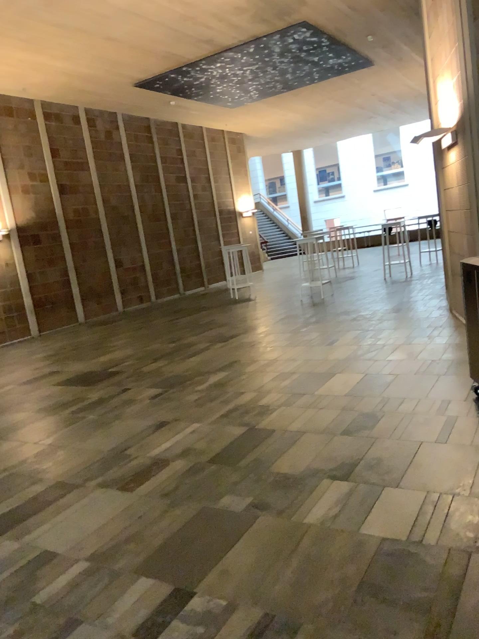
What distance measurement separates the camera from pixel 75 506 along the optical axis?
310cm

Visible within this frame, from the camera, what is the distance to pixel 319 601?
2.04m

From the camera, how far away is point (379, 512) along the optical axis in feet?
8.47

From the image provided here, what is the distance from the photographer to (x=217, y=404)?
15.2 feet

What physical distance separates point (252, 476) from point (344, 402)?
4.31 feet

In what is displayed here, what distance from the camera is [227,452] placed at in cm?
358

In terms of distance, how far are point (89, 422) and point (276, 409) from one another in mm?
1653

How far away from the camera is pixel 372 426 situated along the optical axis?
11.9 feet

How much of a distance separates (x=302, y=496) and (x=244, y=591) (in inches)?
30.0

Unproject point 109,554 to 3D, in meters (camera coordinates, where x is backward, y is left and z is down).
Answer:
(-2.57, 0.63, 1.14)

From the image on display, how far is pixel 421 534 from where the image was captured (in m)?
2.36

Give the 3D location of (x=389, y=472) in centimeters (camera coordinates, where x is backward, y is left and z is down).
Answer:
(-297, -83, 86)

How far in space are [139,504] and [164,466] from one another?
482mm

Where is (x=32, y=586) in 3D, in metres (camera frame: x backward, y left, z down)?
(-2.43, 0.95, 1.23)

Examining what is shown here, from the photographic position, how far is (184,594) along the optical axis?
2.19m

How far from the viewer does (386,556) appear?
7.36 ft

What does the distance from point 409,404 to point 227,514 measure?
180 cm
